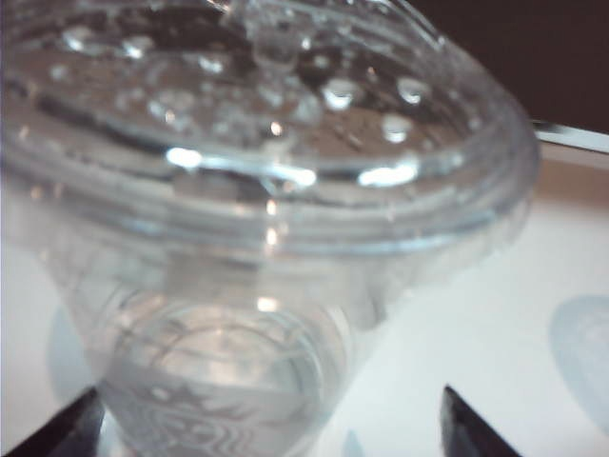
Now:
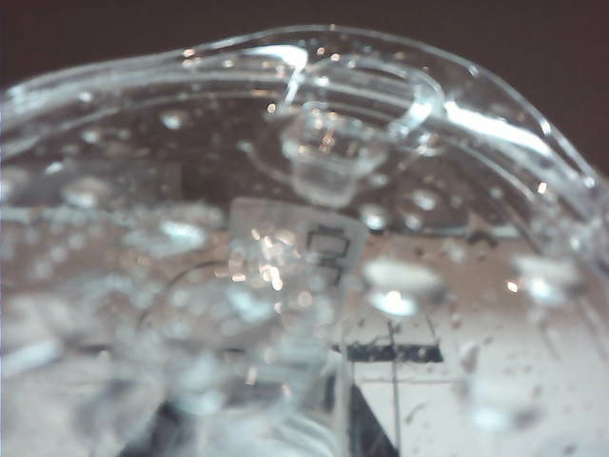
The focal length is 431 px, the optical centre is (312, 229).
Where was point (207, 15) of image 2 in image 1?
out of view
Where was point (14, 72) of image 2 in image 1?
out of view
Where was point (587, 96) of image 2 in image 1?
out of view
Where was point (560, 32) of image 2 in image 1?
out of view
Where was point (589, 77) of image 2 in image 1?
out of view
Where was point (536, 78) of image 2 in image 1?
out of view
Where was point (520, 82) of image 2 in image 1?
out of view
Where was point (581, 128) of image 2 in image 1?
out of view
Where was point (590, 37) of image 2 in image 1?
out of view
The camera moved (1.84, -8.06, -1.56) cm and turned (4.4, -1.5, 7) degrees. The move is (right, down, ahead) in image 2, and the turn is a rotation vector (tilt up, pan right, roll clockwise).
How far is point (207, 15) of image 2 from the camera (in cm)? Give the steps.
Match in image 1: out of view, so can't triangulate
Depth ≈ 27.5 cm
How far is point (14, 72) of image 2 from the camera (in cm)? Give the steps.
Match in image 1: out of view, so can't triangulate
Depth ≈ 28.9 cm
